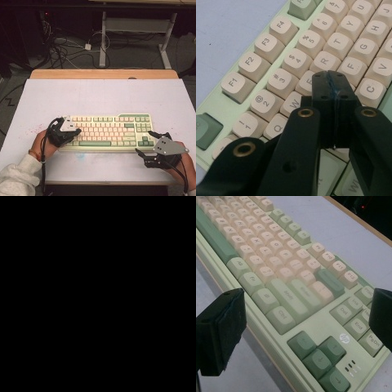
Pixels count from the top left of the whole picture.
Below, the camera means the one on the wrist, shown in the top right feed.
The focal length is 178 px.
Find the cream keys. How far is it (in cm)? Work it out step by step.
Pixel: (351, 64)
Edge pixels: (342, 63), (361, 76)
Apparent size = √((361 − 342)² + (76 − 63)²) = 23 px
Actual size ≈ 1.6 cm
Depth = focal length × actual size / apparent size = 178 × 1.6 / 23 = 12.4 cm
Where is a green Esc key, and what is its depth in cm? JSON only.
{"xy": [201, 130], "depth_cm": 11.3}
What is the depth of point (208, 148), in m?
0.117
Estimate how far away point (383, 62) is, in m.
0.120
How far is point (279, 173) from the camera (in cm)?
4.9
